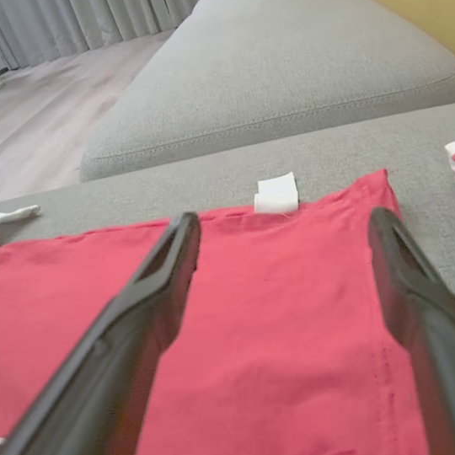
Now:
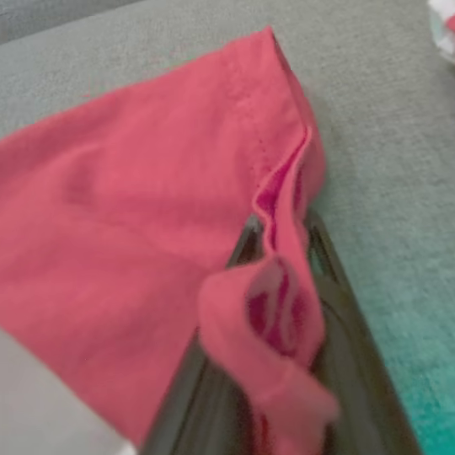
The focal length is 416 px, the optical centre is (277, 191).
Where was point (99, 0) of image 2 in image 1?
[234, 138]
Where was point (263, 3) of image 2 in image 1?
[352, 145]
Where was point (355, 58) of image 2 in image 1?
[406, 176]
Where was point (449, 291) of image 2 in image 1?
[445, 282]
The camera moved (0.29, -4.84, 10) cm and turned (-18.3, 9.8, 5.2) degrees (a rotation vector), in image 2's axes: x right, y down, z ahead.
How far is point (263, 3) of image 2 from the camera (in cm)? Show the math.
Match in image 1: (352, 145)
Lens distortion: small
Corrected for the turn = (352, 145) rotated by (18.3, -9.8, -5.2) degrees = (272, -2)
Disparity in x = 272 − 263 = 9 px, too small to triangulate
Depth by eye ≈ 19.5 cm
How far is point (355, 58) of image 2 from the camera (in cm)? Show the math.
Match in image 1: (406, 176)
Lens distortion: small
Corrected for the turn = (406, 176) rotated by (18.3, -9.8, -5.2) degrees = (329, 31)
Disparity in y = 31 − 58 = -27 px
Pixels from centre = 31 − 191 = -160 px
Depth = (focal length × move down − pixels from centre × move ahead) ÷ disparity = (416 × (-4.84) − (-160) × 10) ÷ (-27) = (-2013.44 − (-1600)) ÷ (-27) = -413.44 ÷ (-27) = 15.3 cm
